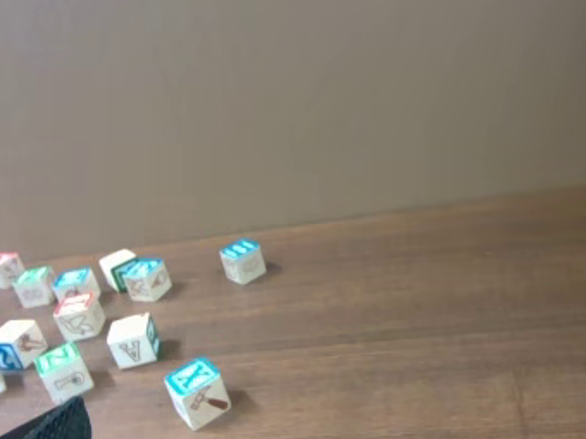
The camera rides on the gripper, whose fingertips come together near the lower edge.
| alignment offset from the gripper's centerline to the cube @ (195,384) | Left 11 cm, down 17 cm |
